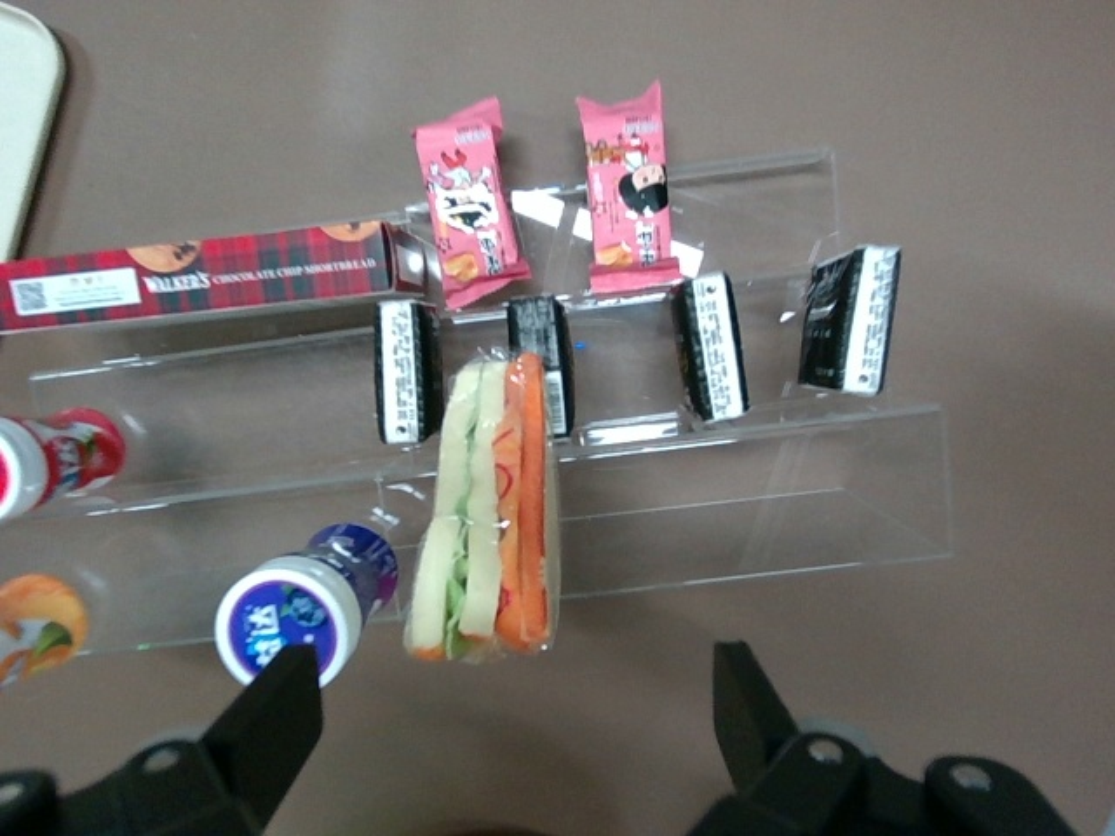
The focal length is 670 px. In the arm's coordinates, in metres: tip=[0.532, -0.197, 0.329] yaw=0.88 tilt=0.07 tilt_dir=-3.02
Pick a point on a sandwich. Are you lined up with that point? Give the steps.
Sandwich: at (490, 512)
Going straight down, the gripper lands at: (560, 512)
Error right in the image ≈ -0.028 m
Error up in the image ≈ 0.004 m
Image right, in the arm's axes = (cos(yaw), sin(yaw)) = (cos(0.88), sin(0.88)) = (0.637, 0.771)
Image up, in the arm's axes = (-sin(yaw), cos(yaw)) = (-0.771, 0.637)
Move = error right × image right + error up × image up = -0.028 × (0.637, 0.771) + 0.004 × (-0.771, 0.637) = (-0.021, -0.019) m
New position = tip + move = (0.532, -0.197) + (-0.021, -0.019) = (0.511, -0.216) m
Distance to move = √((-0.021)² + (-0.019)²) = 0.028 m
Lined up (within 0.02 m)? 0.028 ≥ 0.02, so no
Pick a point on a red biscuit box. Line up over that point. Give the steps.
Red biscuit box: at (192, 279)
Going straight down, the gripper lands at: (560, 512)
Error right in the image ≈ -0.212 m
Error up in the image ≈ 0.118 m
Image right, in the arm's axes = (cos(yaw), sin(yaw)) = (cos(0.88), sin(0.88)) = (0.637, 0.771)
Image up, in the arm's axes = (-sin(yaw), cos(yaw)) = (-0.771, 0.637)
Move = error right × image right + error up × image up = -0.212 × (0.637, 0.771) + 0.118 × (-0.771, 0.637) = (-0.226, -0.088) m
New position = tip + move = (0.532, -0.197) + (-0.226, -0.088) = (0.306, -0.285) m
Distance to move = √((-0.226)² + (-0.088)²) = 0.243 m
Already lined up (within 0.02 m)? 0.243 ≥ 0.02, so no
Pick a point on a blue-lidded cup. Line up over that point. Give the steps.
Blue-lidded cup: at (288, 613)
Going straight down, the gripper lands at: (560, 512)
Error right in the image ≈ -0.108 m
Error up in the image ≈ -0.032 m
Image right, in the arm's axes = (cos(yaw), sin(yaw)) = (cos(0.88), sin(0.88)) = (0.637, 0.771)
Image up, in the arm's axes = (-sin(yaw), cos(yaw)) = (-0.771, 0.637)
Move = error right × image right + error up × image up = -0.108 × (0.637, 0.771) + (-0.032) × (-0.771, 0.637) = (-0.044, -0.104) m
New position = tip + move = (0.532, -0.197) + (-0.044, -0.104) = (0.488, -0.301) m
Distance to move = √((-0.044)² + (-0.104)²) = 0.113 m
Already lined up (within 0.02 m)? 0.113 ≥ 0.02, so no
